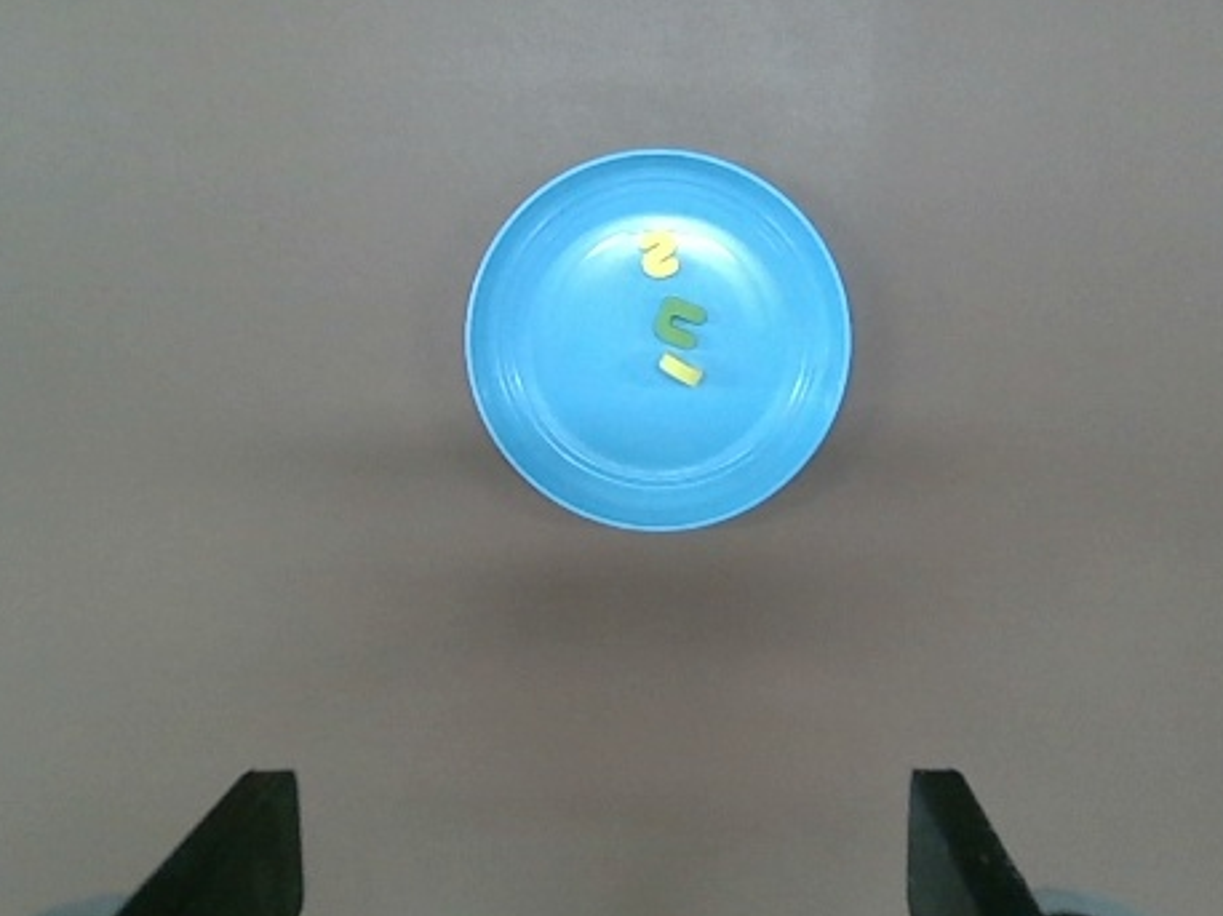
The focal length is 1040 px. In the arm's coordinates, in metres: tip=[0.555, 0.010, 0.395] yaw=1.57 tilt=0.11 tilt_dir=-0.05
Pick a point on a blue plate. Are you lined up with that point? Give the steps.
Blue plate: at (655, 337)
Where the gripper would land: (657, 374)
Offset right in the picture ~ -0.001 m
Offset up in the picture ~ 0.020 m
Picture right, in the arm's axes = (cos(yaw), sin(yaw)) = (cos(1.57), sin(1.57)) = (0.001, 1.000)
Picture up, in the arm's axes = (-sin(yaw), cos(yaw)) = (-1.000, 0.001)
Move = offset right * picture right + offset up * picture up = -0.001 * (0.001, 1.000) + 0.020 * (-1.000, 0.001) = (-0.020, -0.001) m
Target = tip + move = (0.555, 0.010) + (-0.020, -0.001) = (0.535, 0.009) m
Distance to move = sqrt((-0.020)**2 + (-0.001)**2) = 0.02002 m
Lined up (within 0.02 m)? 0.02002 >= 0.02, so no
